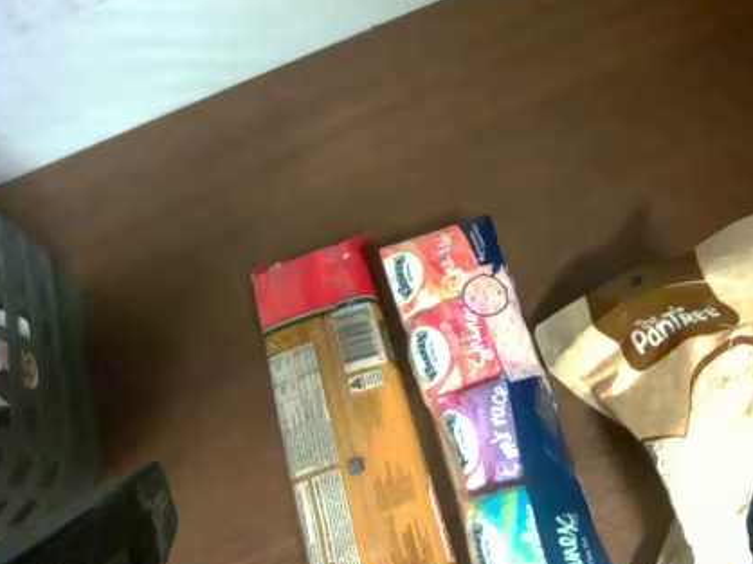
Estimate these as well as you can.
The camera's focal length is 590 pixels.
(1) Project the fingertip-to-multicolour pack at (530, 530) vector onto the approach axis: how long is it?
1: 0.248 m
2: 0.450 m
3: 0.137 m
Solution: 3
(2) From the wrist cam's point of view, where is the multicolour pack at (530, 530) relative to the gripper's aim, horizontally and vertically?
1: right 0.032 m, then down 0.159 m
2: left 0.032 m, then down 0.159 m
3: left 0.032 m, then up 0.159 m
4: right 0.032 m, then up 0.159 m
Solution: 1
